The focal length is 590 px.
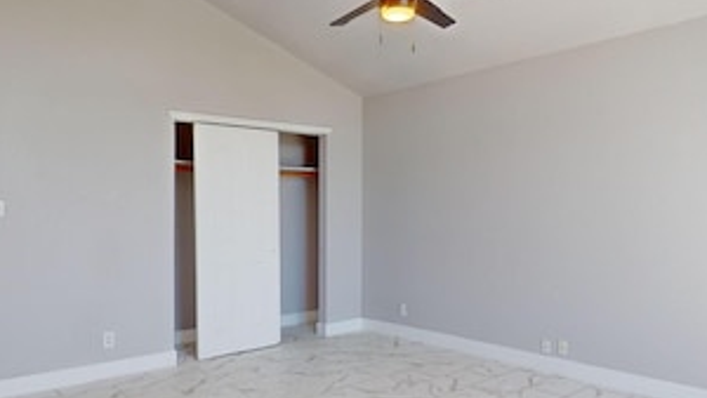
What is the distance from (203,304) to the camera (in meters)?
5.65

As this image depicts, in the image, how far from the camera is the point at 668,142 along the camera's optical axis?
4.02m

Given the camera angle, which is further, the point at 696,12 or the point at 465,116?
the point at 465,116

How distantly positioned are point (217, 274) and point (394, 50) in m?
2.67

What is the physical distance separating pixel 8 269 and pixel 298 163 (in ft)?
10.3

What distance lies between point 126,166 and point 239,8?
1.69 m

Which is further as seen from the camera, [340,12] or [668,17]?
[340,12]

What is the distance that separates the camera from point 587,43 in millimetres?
4475

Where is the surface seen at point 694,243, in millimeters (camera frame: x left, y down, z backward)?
(-2361, 312, -3872)

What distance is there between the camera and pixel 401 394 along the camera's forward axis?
439 cm

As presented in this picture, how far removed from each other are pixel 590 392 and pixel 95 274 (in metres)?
3.97

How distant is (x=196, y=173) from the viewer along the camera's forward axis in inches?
221

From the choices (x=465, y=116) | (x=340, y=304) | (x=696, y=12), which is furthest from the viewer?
(x=340, y=304)

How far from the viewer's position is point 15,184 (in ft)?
15.1

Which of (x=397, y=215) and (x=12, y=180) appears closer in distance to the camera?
(x=12, y=180)

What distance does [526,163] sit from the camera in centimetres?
496

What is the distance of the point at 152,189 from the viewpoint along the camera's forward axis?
5215 millimetres

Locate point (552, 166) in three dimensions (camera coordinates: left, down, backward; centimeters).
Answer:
(-166, -27, -476)

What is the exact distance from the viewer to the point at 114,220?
503 centimetres

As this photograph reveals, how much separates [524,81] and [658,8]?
1275mm

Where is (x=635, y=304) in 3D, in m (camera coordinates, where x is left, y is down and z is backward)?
(-2.11, 0.79, -4.20)

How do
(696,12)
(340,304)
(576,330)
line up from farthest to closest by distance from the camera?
1. (340,304)
2. (576,330)
3. (696,12)

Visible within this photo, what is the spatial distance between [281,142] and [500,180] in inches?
105
